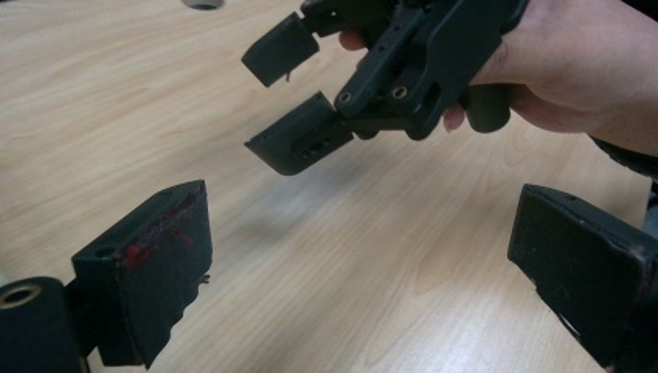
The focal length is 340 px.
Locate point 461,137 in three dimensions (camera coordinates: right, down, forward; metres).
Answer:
(0.132, -0.049, 0.336)

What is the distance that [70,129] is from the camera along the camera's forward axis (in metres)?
0.26

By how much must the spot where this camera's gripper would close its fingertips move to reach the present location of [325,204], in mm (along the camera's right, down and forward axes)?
(-13, 6, 147)

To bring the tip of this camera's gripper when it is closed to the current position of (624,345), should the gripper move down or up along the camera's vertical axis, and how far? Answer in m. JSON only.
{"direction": "down", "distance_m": 0.022}

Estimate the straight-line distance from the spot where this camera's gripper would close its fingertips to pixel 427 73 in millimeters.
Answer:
51

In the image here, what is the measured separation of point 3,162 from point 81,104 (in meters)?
0.07

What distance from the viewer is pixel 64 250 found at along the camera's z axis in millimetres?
204

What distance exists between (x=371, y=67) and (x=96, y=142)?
0.23m

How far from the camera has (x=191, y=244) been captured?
0.08m

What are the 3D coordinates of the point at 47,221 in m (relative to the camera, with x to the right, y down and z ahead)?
(-0.180, 0.022, 0.213)

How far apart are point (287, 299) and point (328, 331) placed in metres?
0.03

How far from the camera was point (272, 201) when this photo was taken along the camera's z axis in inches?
9.95

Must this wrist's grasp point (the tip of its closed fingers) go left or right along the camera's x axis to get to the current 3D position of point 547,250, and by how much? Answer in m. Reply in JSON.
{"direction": "right", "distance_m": 0.042}

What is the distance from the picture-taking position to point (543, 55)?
5.26 inches

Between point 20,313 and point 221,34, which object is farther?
point 221,34

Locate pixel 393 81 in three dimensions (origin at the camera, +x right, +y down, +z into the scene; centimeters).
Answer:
(2.5, -4.0, 12.9)

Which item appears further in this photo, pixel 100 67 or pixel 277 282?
pixel 100 67

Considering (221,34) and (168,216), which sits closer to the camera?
(168,216)

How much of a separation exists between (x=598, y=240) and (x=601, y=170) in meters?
0.36

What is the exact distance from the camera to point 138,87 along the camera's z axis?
0.30m

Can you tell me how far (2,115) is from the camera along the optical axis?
0.26m

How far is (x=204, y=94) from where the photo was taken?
0.31 m

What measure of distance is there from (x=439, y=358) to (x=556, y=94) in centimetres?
16.1

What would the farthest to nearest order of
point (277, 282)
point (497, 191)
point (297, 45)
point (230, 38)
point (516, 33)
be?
1. point (230, 38)
2. point (497, 191)
3. point (277, 282)
4. point (297, 45)
5. point (516, 33)

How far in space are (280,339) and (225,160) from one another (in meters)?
0.14

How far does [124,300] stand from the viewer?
59mm

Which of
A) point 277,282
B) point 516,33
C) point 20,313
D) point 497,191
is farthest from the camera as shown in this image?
point 497,191
